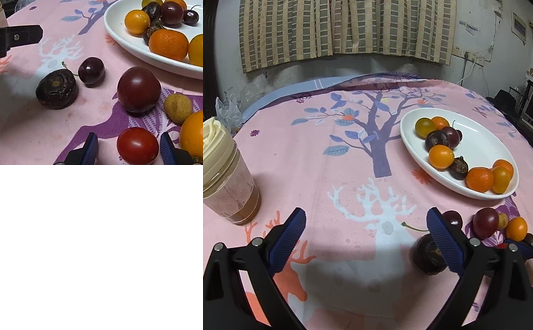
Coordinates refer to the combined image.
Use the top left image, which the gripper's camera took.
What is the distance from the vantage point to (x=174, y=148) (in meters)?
0.086

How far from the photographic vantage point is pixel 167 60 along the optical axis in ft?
0.432

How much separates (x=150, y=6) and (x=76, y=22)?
143 millimetres

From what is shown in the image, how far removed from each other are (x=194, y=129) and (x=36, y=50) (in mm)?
248

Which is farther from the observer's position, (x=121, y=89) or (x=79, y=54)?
(x=79, y=54)

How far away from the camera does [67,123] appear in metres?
0.148

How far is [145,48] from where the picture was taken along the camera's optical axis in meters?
0.193

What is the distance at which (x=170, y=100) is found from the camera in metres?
0.126

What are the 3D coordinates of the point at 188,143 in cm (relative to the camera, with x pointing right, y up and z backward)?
(5.9, -4.1, -9.3)

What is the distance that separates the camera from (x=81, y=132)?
13.9 cm

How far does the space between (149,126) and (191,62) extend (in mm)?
79

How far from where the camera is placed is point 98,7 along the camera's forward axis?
1.108ft

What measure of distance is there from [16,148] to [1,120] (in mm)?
50

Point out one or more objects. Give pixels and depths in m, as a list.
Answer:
- red tomato (138, 147): 0.100 m
- table (23, 127): 0.153 m

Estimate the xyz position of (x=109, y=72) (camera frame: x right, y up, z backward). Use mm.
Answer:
(8, 11, -183)

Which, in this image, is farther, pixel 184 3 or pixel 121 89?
pixel 184 3

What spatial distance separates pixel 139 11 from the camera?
200mm

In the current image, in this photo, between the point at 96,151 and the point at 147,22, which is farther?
the point at 147,22
